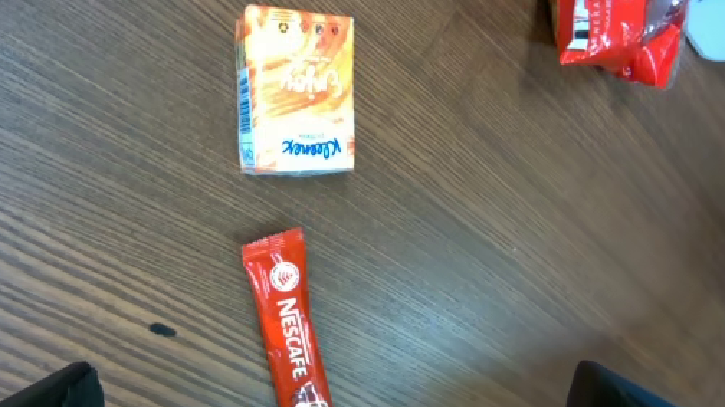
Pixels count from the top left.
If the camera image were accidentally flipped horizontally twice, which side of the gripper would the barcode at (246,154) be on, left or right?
left
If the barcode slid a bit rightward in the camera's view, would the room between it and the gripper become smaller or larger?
smaller
